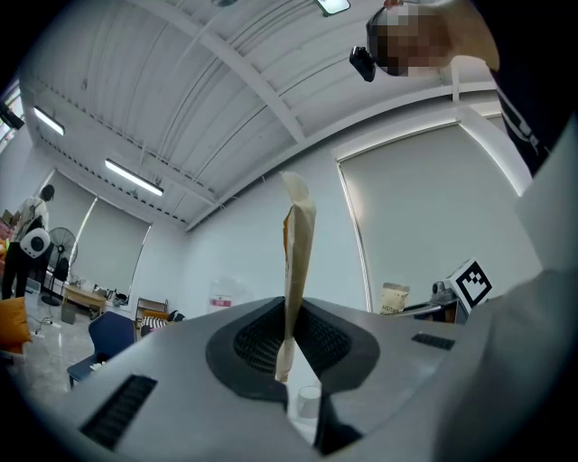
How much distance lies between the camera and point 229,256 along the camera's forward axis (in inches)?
66.53

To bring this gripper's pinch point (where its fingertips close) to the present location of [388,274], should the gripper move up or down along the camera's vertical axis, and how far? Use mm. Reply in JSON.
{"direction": "down", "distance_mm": 250}

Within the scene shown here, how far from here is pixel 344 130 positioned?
137.9 centimetres

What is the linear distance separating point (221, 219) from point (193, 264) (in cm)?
115.6

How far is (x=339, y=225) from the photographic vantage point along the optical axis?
971 mm

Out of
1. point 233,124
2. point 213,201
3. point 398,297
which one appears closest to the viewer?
point 398,297

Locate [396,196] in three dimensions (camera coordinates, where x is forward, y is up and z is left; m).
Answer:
(0.959, 0.296, -0.908)

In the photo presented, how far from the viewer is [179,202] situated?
272.4cm

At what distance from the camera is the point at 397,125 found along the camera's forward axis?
987mm

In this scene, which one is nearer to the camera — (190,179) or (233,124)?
(233,124)

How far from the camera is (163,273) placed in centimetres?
279.3

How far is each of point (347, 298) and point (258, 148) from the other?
198.3 cm

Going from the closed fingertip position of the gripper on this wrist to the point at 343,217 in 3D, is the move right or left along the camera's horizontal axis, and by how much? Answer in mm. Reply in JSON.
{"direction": "right", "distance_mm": 405}

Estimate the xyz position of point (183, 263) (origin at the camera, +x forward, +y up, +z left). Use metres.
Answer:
(2.978, -0.821, 2.689)

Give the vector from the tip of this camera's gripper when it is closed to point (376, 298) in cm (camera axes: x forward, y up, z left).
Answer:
(68.0, -40.9, -59.6)

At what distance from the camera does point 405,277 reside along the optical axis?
72.7 cm

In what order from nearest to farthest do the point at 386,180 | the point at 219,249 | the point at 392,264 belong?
the point at 392,264 → the point at 386,180 → the point at 219,249

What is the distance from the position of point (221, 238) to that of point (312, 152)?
5.980 ft

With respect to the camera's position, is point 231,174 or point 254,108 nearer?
point 254,108

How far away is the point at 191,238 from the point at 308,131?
145.58 inches

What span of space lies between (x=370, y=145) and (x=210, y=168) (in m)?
2.307

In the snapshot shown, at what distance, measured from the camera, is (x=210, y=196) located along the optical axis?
241.8 cm

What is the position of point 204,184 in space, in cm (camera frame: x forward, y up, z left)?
(227.0, 88.4, 157.5)

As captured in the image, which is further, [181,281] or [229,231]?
[181,281]

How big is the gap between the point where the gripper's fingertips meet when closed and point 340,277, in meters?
0.805

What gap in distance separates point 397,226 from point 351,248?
1.455ft

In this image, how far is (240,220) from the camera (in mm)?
1895
